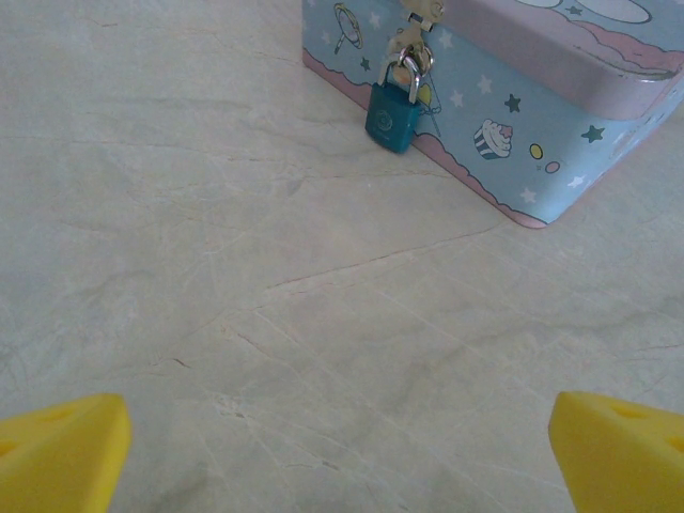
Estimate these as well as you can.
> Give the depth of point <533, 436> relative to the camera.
13.4 cm
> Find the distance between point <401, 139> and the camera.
19.6 cm
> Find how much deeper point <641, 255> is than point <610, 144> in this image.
3.2 cm
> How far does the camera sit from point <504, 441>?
13.3 cm
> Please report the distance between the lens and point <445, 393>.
14.0 cm
